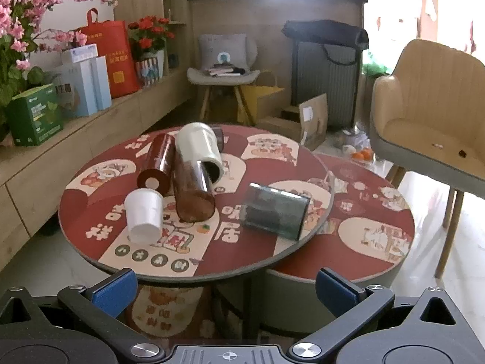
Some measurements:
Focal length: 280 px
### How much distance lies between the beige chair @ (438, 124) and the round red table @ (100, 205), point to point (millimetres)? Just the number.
1216

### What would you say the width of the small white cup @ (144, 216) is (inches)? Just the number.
2.2

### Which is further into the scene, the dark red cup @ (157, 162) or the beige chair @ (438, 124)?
beige chair

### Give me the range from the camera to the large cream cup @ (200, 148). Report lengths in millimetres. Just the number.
501

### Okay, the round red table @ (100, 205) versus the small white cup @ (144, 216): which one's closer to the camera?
small white cup

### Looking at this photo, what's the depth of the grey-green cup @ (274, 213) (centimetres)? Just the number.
38.7

